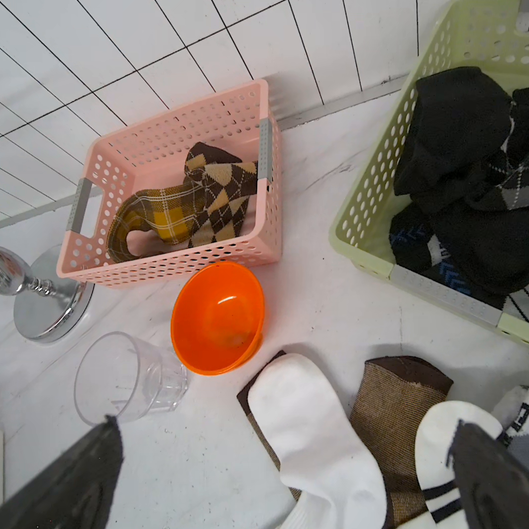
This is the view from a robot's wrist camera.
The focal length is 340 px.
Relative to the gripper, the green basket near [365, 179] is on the right.
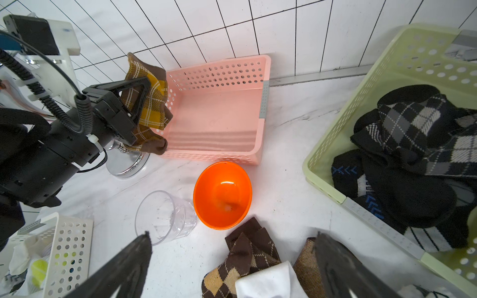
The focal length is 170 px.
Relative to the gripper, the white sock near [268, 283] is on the right.
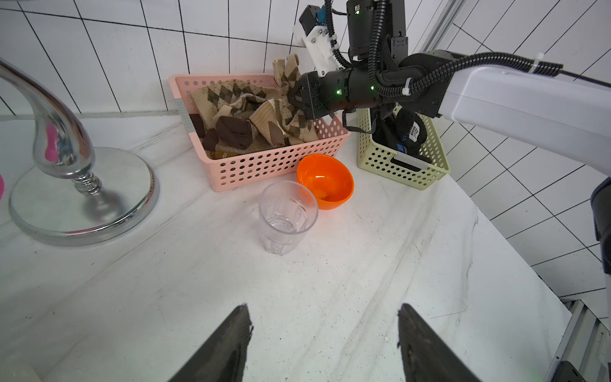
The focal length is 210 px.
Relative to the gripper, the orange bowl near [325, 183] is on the right.
